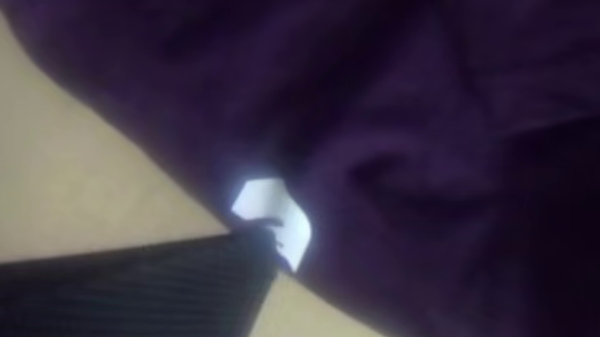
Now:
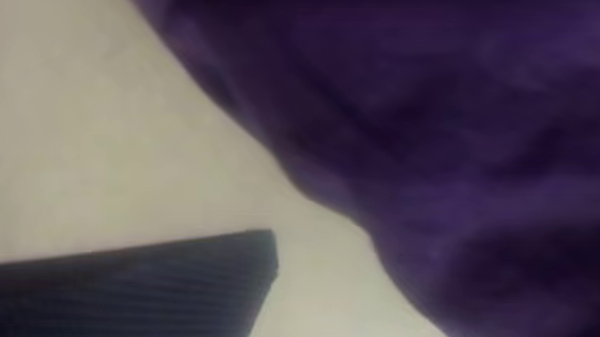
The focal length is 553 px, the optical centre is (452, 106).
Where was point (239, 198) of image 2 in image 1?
[297, 335]
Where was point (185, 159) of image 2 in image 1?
hidden
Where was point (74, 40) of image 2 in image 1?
[104, 189]
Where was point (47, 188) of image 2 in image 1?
hidden
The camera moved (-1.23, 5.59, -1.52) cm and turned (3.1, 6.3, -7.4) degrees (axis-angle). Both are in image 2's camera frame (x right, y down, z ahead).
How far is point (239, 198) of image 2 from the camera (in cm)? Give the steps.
In image 1: (297, 335)
Lens distortion: too large to triangulate
Depth ≈ 20.2 cm
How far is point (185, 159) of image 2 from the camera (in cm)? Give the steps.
In image 1: hidden, so can't triangulate
Depth ≈ 20.3 cm
